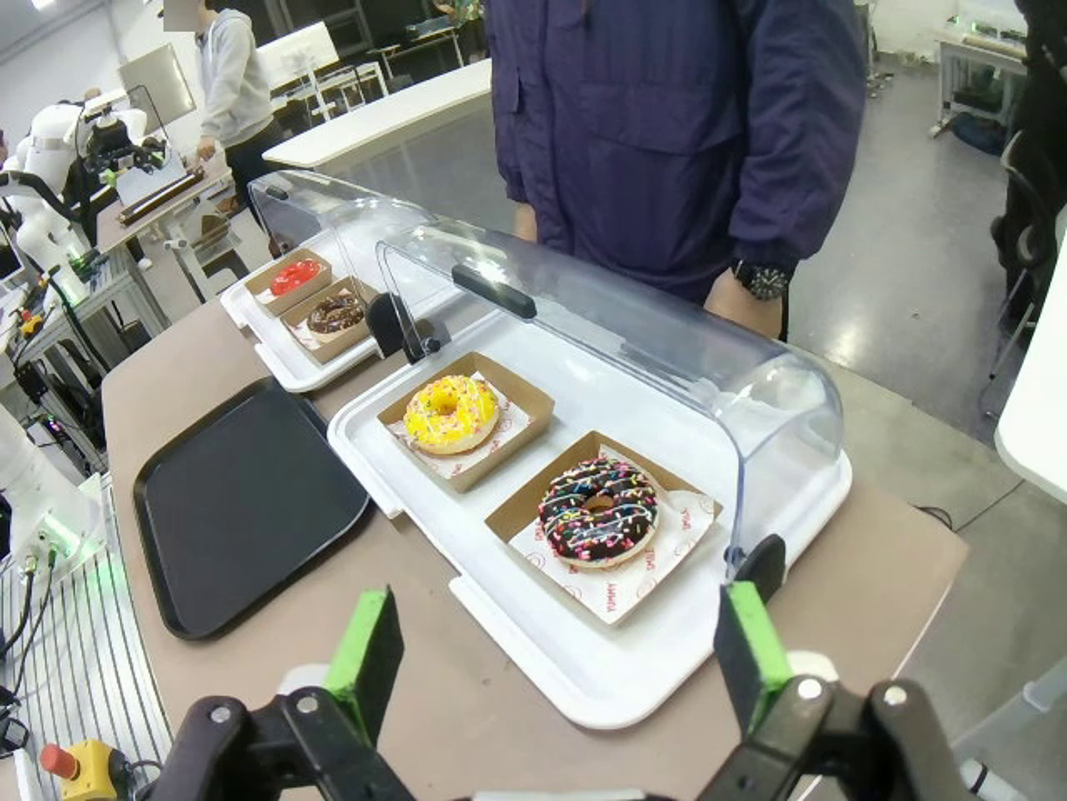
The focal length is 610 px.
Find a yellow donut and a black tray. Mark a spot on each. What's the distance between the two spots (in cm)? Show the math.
Yellow donut: pixel (450, 418), depth ≈ 56.5 cm
Black tray: pixel (245, 496), depth ≈ 62.5 cm
Offset in the image plane ≈ 25.6 cm
Depth offset = 62.5 - 56.5 = 6.0 cm
Straight-line distance = sqrt(offset in the image plane^2 + depth offset^2) = sqrt(25.6^2 + 6.0^2) = 26.3 cm
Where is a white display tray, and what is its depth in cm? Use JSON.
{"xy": [606, 675], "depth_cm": 39.2}
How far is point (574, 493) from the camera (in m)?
0.47
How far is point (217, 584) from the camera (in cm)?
54.2
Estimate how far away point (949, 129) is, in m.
2.50
